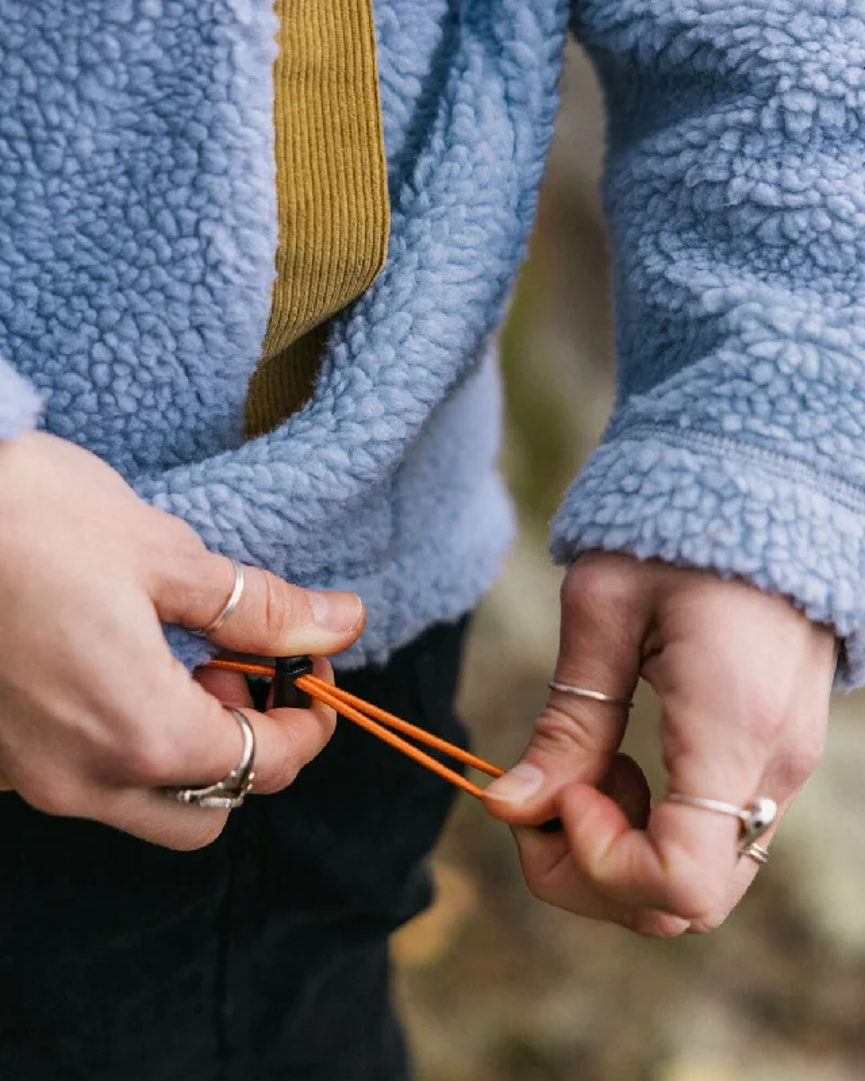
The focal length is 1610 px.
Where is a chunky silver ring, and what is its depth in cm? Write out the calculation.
Location: (745, 815)
Opposite edges: (668, 795), (771, 824)
Span in the image = √((771 - 668)² + (824 - 795)²) = 107 px
Actual span ≈ 2.5 cm
Depth = focal length · actual span / span in the image = 1610 · 2.5 / 107 = 37.6 cm
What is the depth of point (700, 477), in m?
0.39
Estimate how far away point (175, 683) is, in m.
0.38
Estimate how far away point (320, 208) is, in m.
0.41
